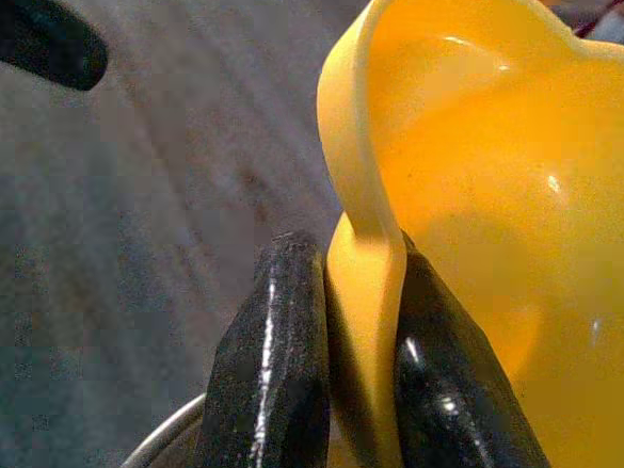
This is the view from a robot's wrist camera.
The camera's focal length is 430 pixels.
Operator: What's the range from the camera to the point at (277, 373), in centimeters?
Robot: Maybe 5.8 centimeters.
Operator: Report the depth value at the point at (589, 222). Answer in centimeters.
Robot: It's roughly 13.4 centimeters from the lens.
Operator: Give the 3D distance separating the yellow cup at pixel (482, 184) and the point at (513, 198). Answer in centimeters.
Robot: 1.2 centimeters or so.
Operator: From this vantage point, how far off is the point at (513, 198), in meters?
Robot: 0.135 meters or so.
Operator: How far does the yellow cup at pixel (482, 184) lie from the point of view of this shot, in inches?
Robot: Maybe 5.2 inches.
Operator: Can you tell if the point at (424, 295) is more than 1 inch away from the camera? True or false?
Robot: true
